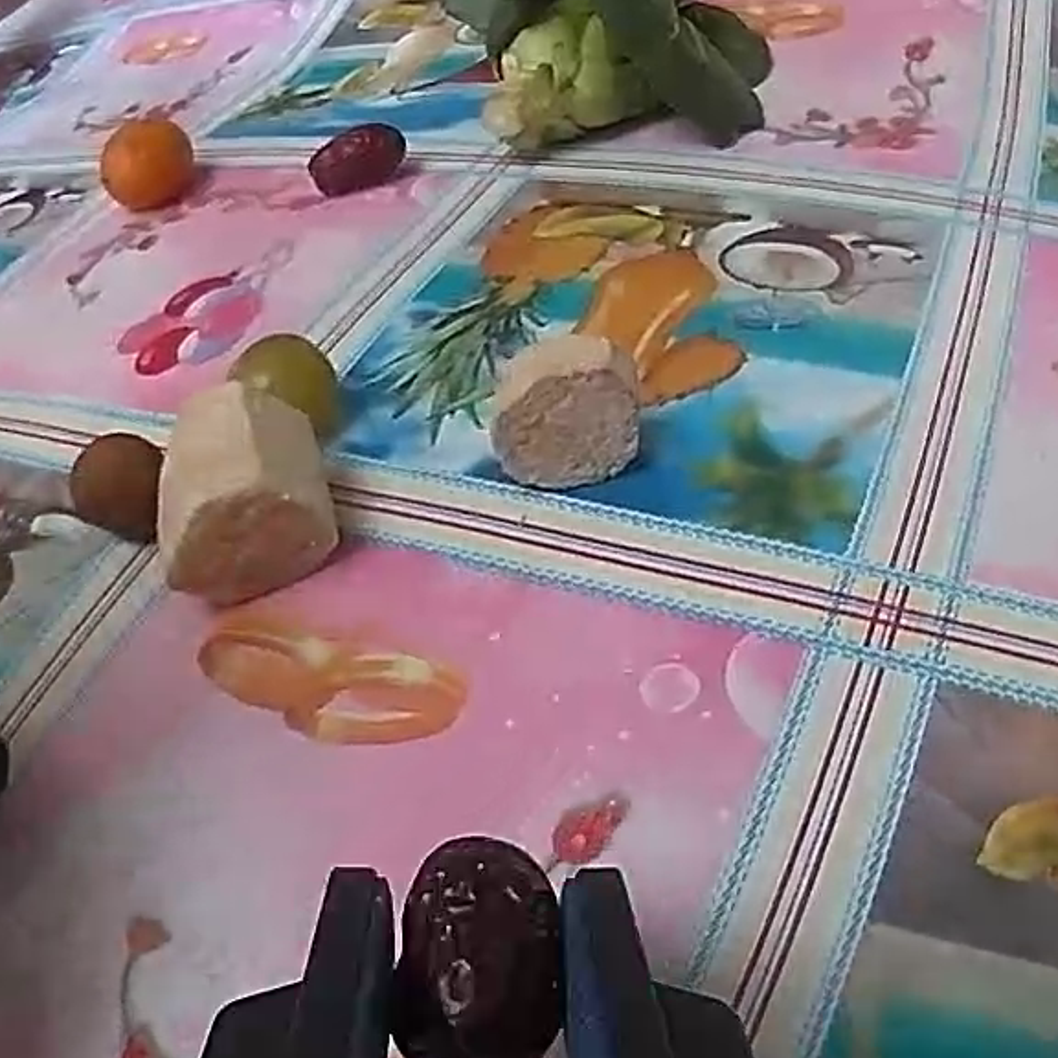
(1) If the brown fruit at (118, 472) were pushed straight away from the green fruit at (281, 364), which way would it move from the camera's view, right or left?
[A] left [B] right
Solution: A
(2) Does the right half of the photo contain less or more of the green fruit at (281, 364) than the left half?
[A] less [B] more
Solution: A
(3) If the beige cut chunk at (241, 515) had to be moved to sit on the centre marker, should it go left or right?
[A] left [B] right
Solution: B
